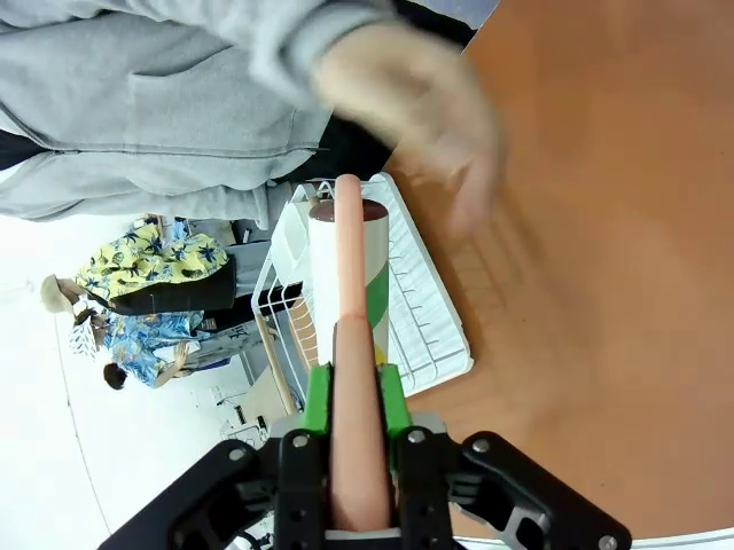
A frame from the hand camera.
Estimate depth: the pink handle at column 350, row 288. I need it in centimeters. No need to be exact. 20 centimeters.
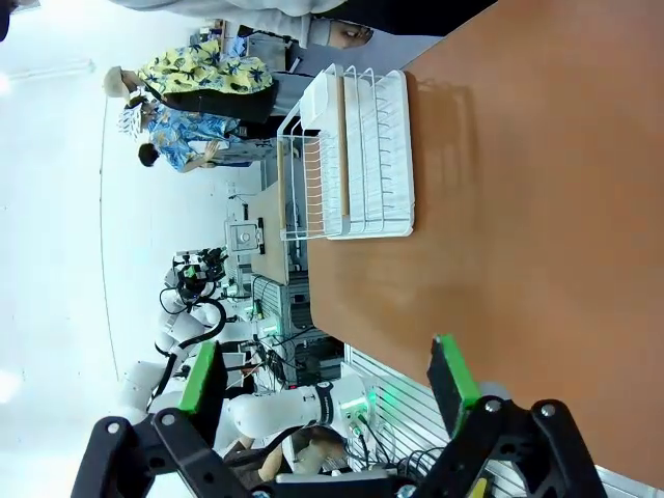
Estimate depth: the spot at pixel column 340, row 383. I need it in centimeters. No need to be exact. 107 centimeters.
